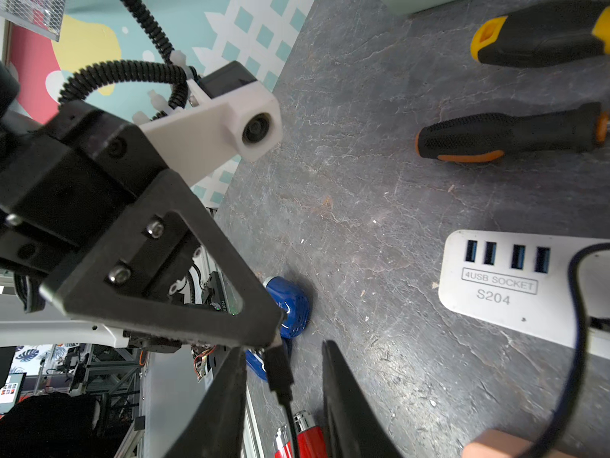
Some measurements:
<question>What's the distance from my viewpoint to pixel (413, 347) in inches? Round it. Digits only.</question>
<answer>8</answer>
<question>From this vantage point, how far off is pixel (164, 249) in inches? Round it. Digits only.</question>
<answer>4</answer>
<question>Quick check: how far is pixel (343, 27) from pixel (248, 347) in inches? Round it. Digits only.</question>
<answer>17</answer>
